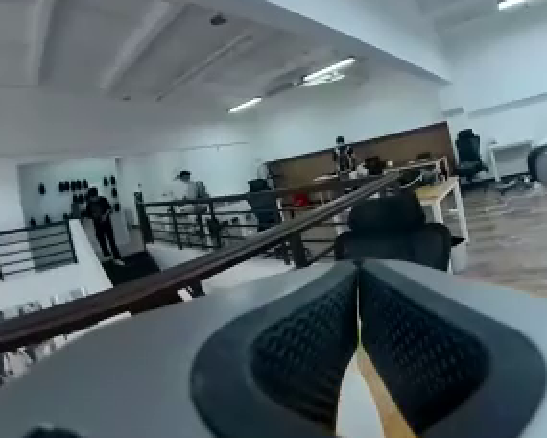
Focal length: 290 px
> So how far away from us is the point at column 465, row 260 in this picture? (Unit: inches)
Roughly 95 in
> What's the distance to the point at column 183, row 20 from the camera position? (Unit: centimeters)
Roughly 353 cm
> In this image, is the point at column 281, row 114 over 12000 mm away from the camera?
Nope
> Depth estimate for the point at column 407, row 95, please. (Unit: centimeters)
Roughly 498 cm
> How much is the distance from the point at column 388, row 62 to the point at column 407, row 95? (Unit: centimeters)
Roughly 276 cm
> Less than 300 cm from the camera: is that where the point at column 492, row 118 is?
Nope
